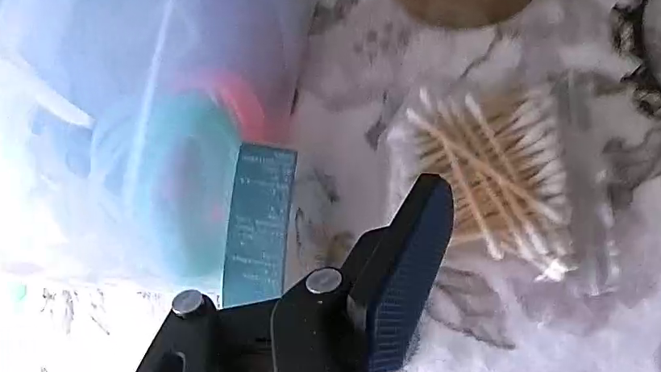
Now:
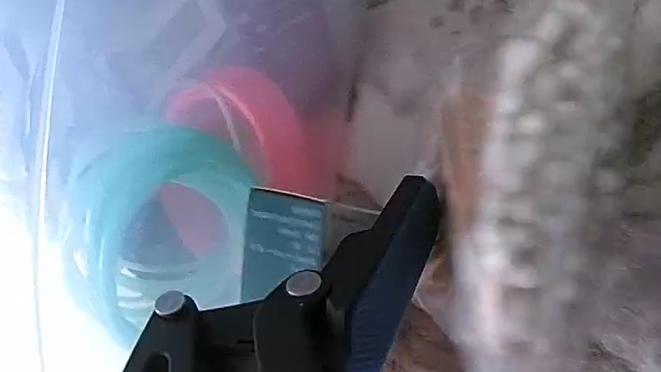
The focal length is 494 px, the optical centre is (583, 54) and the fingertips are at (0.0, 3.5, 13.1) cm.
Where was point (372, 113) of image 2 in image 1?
[308, 109]
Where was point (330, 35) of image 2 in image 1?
[283, 53]
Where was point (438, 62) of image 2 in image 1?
[357, 76]
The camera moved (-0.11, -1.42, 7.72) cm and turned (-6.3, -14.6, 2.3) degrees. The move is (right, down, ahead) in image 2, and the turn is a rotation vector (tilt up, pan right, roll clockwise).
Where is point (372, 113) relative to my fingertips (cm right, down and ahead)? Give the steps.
In image 1: (308, 109)
Lens distortion: too large to triangulate
Estimated depth ≈ 15.0 cm
Right of the camera ≈ -6.9 cm
Down from the camera ≈ 1.9 cm
From the fingertips = (right, down, depth) − fingertips = (-6.9, 1.9, 15.0) − (0.0, 3.5, 13.1) = (-6.9, -1.6, 1.9) cm
Would closing now pinch that exact spot? no
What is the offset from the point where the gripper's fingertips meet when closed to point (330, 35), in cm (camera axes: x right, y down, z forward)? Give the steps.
In image 1: (283, 53)
Lens distortion: too large to triangulate
Estimated depth ≈ 14.1 cm
Right of the camera ≈ -8.0 cm
Down from the camera ≈ -0.6 cm
From the fingertips = (right, down, depth) − fingertips = (-8.0, -0.6, 14.1) − (0.0, 3.5, 13.1) = (-8.0, -4.1, 1.0) cm
Would closing now pinch that exact spot? no
